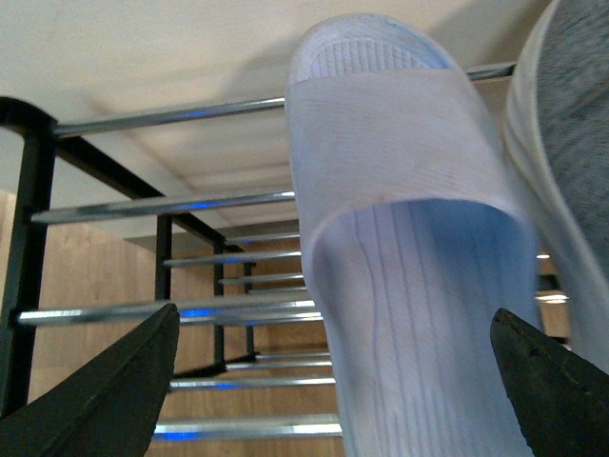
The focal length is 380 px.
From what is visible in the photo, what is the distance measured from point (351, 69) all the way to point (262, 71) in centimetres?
8.7

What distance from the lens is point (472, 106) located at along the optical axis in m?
0.150

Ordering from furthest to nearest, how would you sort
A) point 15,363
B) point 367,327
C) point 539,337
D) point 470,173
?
point 15,363
point 367,327
point 470,173
point 539,337

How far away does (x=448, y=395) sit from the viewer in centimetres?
15.2

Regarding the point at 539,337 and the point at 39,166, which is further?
the point at 39,166

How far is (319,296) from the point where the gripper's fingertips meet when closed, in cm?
4.7

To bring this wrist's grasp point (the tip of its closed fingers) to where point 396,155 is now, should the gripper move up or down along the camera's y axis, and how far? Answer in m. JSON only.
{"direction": "up", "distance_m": 0.049}

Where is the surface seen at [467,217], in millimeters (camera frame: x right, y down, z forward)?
(71, -7, 165)

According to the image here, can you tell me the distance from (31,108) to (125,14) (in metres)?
0.075

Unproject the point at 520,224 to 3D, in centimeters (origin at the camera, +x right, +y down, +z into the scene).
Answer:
(7.8, -0.3, 13.5)

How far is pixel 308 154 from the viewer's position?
15.1 cm

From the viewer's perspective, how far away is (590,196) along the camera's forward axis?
0.458ft

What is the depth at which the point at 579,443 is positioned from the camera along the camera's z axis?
0.234 feet

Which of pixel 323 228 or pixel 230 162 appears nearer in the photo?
pixel 323 228

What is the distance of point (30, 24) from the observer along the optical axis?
0.201 meters

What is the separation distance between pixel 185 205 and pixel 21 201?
9.6 cm

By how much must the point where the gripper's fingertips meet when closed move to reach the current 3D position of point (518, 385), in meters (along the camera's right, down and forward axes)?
(0.042, 0.013, -0.012)

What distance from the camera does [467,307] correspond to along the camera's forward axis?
0.527 feet

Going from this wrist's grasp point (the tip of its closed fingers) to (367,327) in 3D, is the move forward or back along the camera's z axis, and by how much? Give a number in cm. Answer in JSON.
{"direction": "forward", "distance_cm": 5.9}

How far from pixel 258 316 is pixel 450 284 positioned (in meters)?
0.092

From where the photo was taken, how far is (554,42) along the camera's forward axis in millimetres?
164

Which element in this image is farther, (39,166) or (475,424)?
(39,166)

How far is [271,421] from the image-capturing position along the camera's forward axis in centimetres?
17.7

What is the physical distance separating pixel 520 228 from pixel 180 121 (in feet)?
0.609

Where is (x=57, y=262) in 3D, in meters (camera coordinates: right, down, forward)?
(-0.528, 0.063, 0.802)

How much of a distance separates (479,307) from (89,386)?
0.479 ft

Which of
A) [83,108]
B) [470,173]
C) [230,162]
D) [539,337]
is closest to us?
[539,337]
